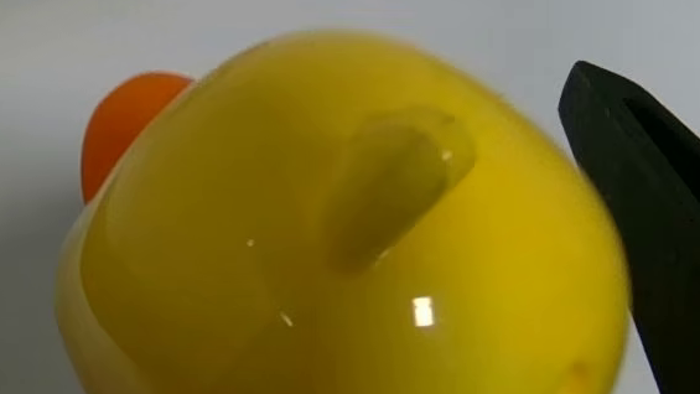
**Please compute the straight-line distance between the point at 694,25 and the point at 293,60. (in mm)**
About 213 mm.

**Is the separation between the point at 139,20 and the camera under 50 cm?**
Yes

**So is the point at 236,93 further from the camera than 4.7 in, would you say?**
No

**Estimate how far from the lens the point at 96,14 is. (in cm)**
Close to 20.9 cm.

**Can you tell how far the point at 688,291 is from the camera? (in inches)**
The depth is 3.8 in.

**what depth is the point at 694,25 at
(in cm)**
Depth: 25.5 cm.

